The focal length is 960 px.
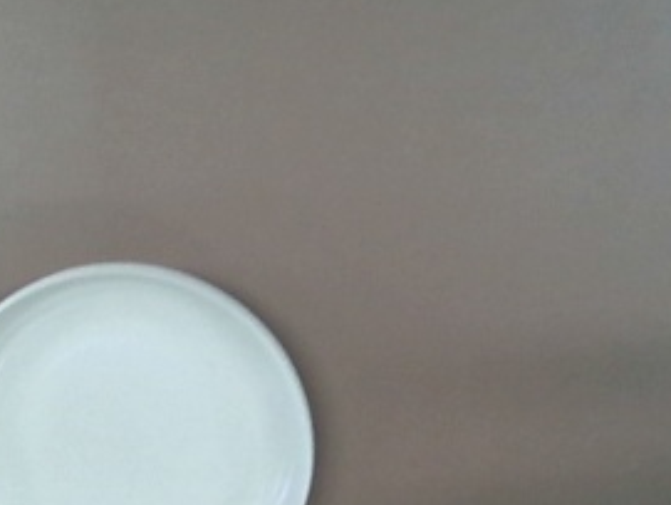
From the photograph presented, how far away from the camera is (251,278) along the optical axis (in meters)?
0.504

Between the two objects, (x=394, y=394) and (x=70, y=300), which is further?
(x=394, y=394)

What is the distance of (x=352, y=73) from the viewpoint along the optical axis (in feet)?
1.646

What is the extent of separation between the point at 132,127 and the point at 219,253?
0.253 feet

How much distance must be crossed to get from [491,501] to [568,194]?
0.169 metres

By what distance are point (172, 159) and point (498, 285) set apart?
0.599 feet

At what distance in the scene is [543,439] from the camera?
20.69 inches

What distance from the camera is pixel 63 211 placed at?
492mm

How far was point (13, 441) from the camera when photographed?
0.491 meters

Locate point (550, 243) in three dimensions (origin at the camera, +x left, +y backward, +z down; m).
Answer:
(-0.112, -0.518, -0.003)

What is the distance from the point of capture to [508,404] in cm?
52.2

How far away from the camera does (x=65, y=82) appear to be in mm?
487

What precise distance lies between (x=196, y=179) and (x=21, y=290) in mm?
106

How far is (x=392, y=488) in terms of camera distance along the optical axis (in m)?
0.519

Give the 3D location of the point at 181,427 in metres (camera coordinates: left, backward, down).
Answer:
(0.082, -0.501, 0.093)

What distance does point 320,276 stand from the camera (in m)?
0.507

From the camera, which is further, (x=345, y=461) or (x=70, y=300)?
(x=345, y=461)

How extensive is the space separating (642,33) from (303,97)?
173mm

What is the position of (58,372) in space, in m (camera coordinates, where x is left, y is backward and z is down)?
(0.146, -0.491, 0.063)

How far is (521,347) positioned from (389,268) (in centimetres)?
8.3
